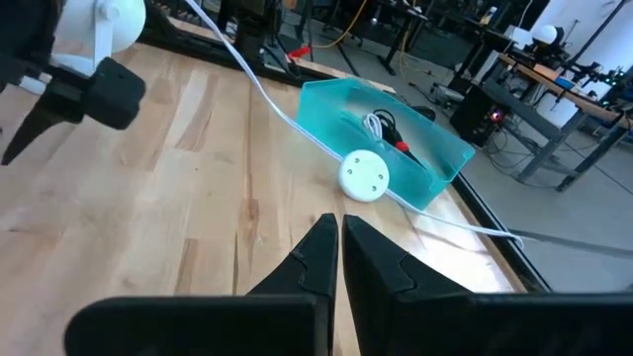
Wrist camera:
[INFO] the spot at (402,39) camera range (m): 4.5
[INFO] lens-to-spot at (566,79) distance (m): 3.1
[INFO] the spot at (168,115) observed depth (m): 0.4
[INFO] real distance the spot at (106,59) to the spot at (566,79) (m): 3.9
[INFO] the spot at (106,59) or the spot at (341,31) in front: spot at (106,59)
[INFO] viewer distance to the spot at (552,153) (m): 3.0
